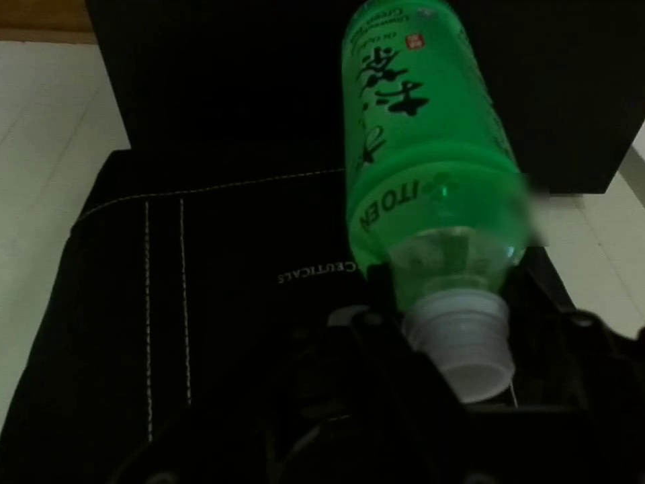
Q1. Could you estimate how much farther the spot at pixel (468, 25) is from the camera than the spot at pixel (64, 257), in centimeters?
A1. about 6cm

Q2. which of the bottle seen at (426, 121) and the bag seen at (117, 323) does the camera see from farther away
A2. the bag

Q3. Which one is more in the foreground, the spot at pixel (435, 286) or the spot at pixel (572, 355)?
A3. the spot at pixel (572, 355)

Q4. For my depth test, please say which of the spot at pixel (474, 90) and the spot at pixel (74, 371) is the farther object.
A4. the spot at pixel (74, 371)

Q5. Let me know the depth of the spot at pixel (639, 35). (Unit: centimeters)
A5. about 44cm

